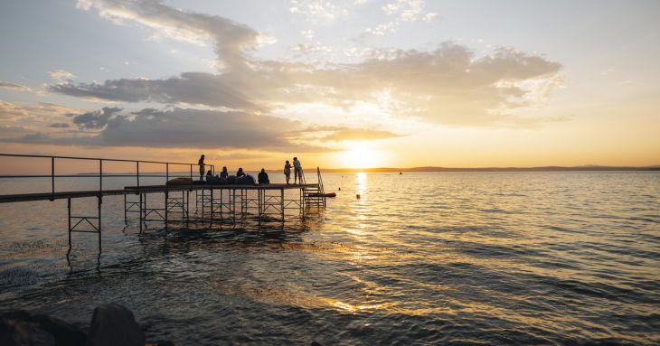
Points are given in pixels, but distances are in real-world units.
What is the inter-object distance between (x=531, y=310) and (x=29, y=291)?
63.2 feet

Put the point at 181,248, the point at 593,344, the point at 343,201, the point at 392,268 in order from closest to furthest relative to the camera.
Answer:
the point at 593,344
the point at 392,268
the point at 181,248
the point at 343,201

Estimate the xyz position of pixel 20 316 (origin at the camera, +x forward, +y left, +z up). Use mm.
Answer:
(7129, 6430, -2985)

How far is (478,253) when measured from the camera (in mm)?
20469

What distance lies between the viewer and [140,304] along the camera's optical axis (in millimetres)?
12164

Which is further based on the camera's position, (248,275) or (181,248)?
(181,248)

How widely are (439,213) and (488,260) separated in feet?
76.9

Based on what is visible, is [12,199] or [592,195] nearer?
[12,199]

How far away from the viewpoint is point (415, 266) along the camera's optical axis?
17406 millimetres

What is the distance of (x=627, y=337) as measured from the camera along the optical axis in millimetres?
9875

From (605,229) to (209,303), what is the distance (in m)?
32.6

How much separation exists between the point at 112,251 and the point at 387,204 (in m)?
41.7

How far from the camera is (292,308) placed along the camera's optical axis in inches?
469

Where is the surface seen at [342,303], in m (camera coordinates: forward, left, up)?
(12.30, -0.44, -4.70)

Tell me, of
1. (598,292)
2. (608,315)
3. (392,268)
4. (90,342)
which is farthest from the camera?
(392,268)

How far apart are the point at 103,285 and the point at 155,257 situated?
512 cm

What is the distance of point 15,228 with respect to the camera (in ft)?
109

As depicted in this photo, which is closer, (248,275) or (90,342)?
(90,342)

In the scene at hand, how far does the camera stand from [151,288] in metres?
13.9

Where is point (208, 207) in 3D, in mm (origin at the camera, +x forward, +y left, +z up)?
(50312, 17820, -5035)

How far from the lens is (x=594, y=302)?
41.3ft

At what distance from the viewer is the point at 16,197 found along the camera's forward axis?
52.2 ft

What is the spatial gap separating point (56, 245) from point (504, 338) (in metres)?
28.3
